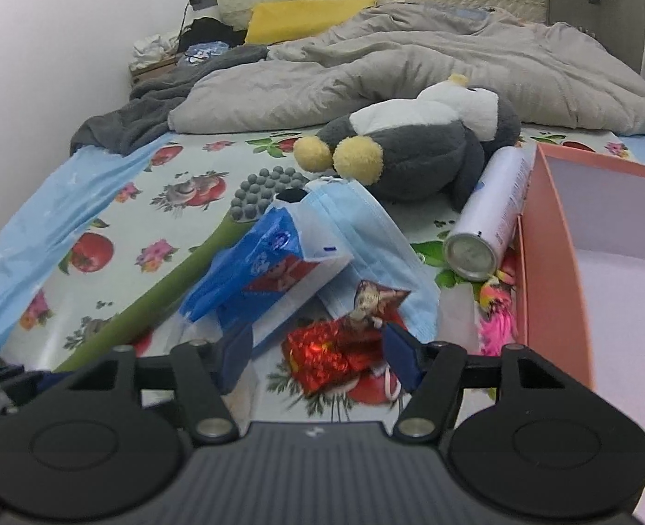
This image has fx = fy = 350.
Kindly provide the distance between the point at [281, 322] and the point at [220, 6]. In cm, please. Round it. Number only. 198
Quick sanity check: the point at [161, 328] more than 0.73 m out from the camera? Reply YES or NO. NO
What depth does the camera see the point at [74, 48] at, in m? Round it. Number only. 1.04
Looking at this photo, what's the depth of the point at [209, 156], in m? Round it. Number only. 0.54
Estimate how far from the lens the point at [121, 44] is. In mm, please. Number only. 1326
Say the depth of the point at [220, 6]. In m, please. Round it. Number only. 1.48
